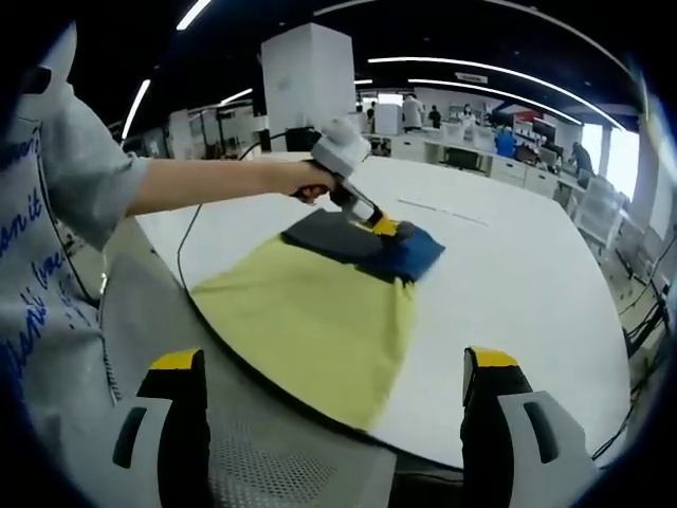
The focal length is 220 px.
Prompt: What is the distance between the garment at pixel (318,316) and the spot at (336,224), measured point to point?
Response: 27.0 cm

Prompt: Please report the distance between the lens and the garment at pixel (318,316).
Response: 31.1 cm

Prompt: Given the spot at (336,224) and the spot at (163,213), return the one farther from the camera.
Response: the spot at (163,213)

Prompt: Give me the range from the camera to the spot at (326,402).
Response: 20.5 cm

Prompt: depth of the spot at (350,227)
Response: 51.7 cm

